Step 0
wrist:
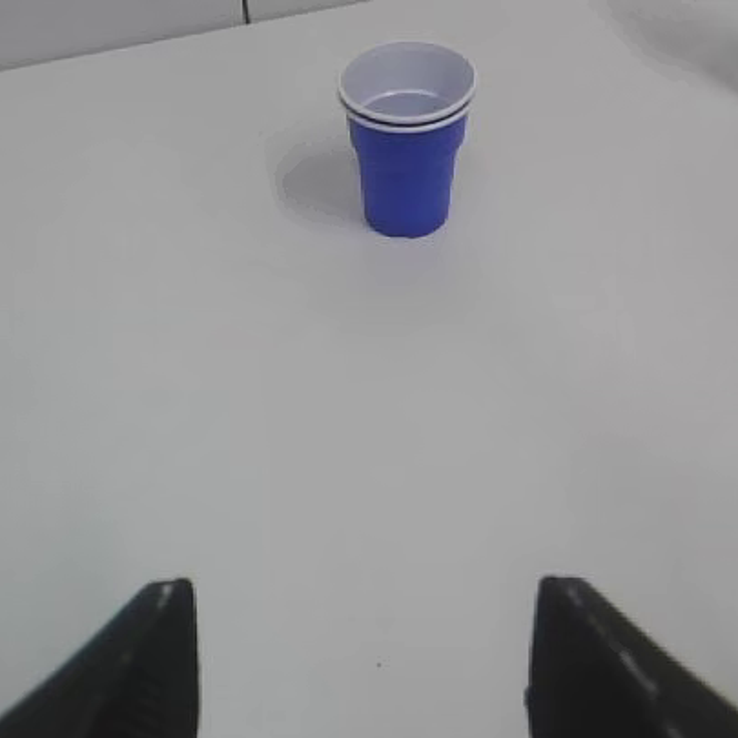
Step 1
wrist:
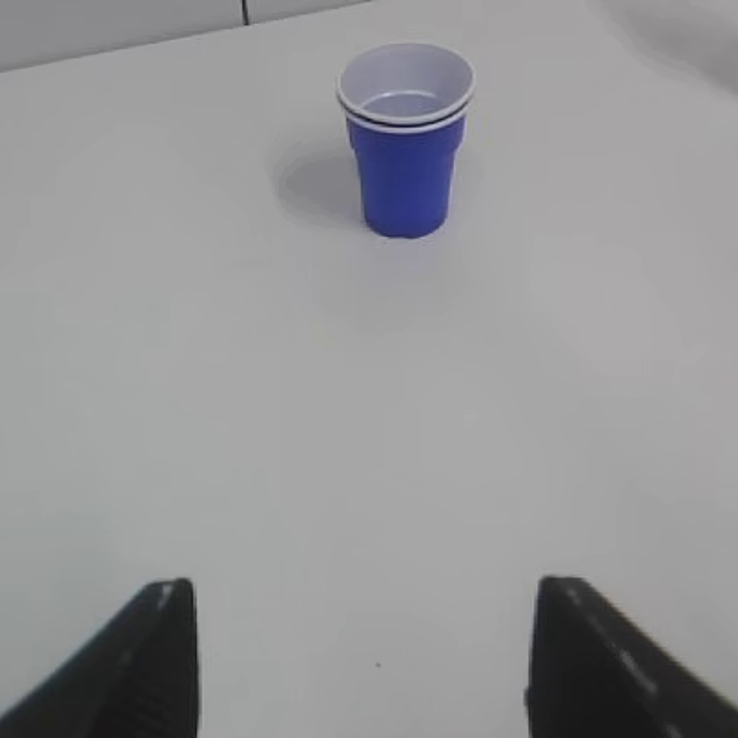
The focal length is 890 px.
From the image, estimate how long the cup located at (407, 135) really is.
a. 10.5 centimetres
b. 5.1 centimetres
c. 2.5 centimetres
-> a
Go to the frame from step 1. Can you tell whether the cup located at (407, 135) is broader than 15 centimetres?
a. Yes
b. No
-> b
